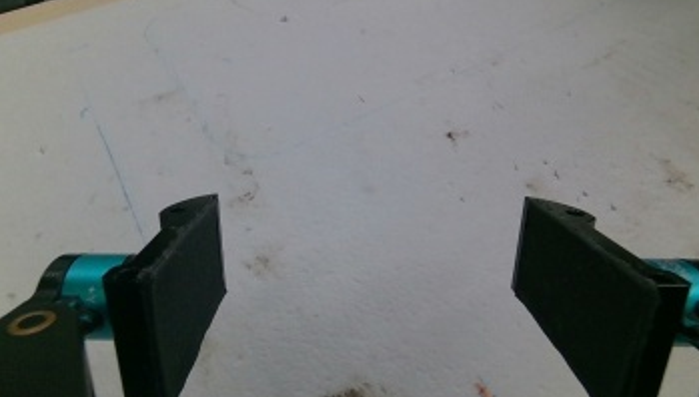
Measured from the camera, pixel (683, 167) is 24.2 centimetres away.
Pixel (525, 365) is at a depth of 17.6 centimetres.
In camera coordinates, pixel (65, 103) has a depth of 26.3 centimetres.
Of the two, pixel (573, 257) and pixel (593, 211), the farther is pixel (593, 211).
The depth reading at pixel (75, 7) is 33.1 centimetres.
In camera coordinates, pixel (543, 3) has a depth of 34.4 centimetres.
